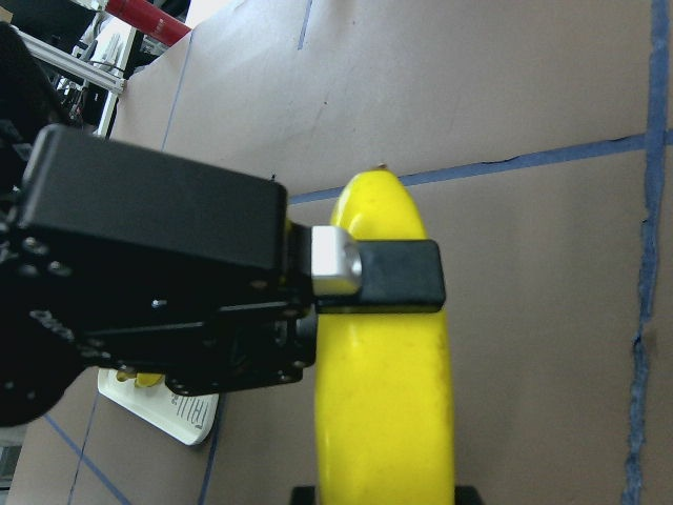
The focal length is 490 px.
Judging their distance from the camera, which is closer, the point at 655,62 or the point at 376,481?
the point at 376,481

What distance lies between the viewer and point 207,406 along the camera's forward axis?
544mm

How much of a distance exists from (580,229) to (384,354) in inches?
8.28

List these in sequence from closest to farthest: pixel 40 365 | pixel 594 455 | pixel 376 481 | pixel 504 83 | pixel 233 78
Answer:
pixel 376 481 → pixel 40 365 → pixel 594 455 → pixel 504 83 → pixel 233 78

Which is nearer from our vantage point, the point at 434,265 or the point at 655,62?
the point at 434,265

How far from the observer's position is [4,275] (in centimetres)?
12.1

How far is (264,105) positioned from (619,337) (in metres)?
0.514

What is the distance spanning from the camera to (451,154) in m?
0.383

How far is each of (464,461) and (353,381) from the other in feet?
0.705

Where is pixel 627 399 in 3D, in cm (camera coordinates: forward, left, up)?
(25.2, -15.0, -7.7)

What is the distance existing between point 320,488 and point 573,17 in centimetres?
34.6

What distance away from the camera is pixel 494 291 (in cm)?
32.5

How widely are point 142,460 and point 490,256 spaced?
0.538 meters

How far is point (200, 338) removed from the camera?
15.8 centimetres

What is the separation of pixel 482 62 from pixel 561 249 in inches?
6.81

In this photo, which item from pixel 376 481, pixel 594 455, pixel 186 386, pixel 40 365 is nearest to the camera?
pixel 376 481

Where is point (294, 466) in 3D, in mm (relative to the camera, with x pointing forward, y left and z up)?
(421, 37, -187)

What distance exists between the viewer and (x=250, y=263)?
0.400 feet

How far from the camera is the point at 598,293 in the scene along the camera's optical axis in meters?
0.276

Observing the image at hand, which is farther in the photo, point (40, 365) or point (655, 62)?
point (655, 62)

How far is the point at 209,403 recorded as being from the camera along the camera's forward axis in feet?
1.762

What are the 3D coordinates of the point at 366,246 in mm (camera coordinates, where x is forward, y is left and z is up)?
(142, -8, 1)

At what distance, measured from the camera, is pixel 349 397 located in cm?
13.2
